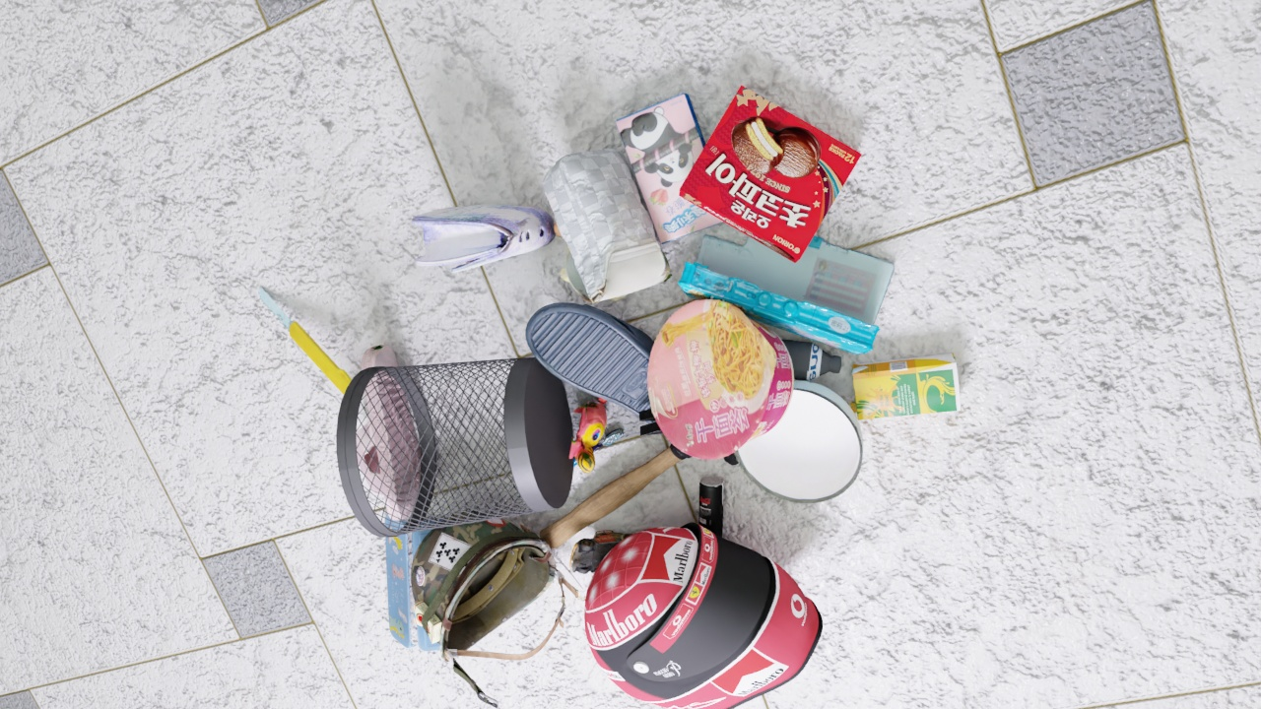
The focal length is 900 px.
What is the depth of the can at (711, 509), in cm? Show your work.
Edges: (711, 475), (711, 530)
Real span ≈ 7.2 cm
Span in pixels = 530 - 475 = 55 px
Depth = focal length * real span / span in pixels = 900 * 7.2 / 55 = 117.8 cm
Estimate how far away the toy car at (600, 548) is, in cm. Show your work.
Edges: (573, 571), (613, 531)
Real span ≈ 7.7 cm
Span in pixels = sqrt((613 - 573)^2 + (571 - 531)^2) = 57 px
Depth = focal length * real span / span in pixels = 900 * 7.7 / 57 = 121.6 cm
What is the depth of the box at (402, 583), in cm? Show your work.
Edges: (411, 532), (421, 649)
Real span ≈ 17.1 cm
Span in pixels = sqrt((421 - 411)^2 + (649 - 532)^2) = 117 px
Depth = focal length * real span / span in pixels = 900 * 17.1 / 117 = 131.5 cm
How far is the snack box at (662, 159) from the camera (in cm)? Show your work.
Edges: (649, 106), (694, 232)
Real span ≈ 15.6 cm
Span in pixels = sqrt((694 - 649)^2 + (232 - 106)^2) = 134 px
Depth = focal length * real span / span in pixels = 900 * 15.6 / 134 = 104.8 cm
